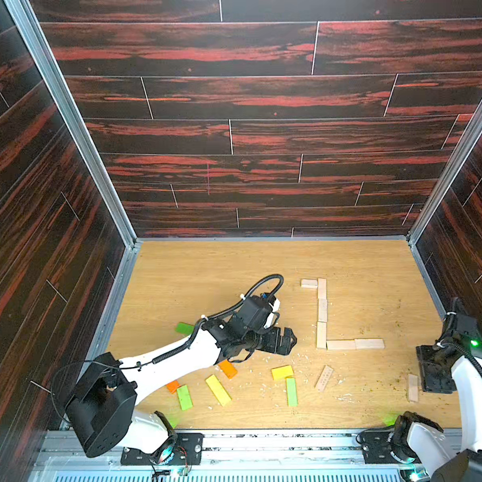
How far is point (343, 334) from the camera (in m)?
0.95
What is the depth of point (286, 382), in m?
0.85
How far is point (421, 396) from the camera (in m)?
0.82
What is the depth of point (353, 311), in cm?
101.0
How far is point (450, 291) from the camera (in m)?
1.02
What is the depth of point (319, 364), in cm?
89.0
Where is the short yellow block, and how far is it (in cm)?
(283, 372), 86.6 cm
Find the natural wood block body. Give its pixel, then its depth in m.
(321, 326), 0.960 m
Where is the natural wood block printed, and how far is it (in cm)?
(325, 378), 85.2 cm
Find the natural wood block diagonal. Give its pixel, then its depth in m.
(339, 344), 0.915 m
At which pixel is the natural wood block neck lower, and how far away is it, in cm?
(322, 306), 100.6 cm
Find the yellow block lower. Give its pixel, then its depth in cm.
(215, 384), 84.4 cm
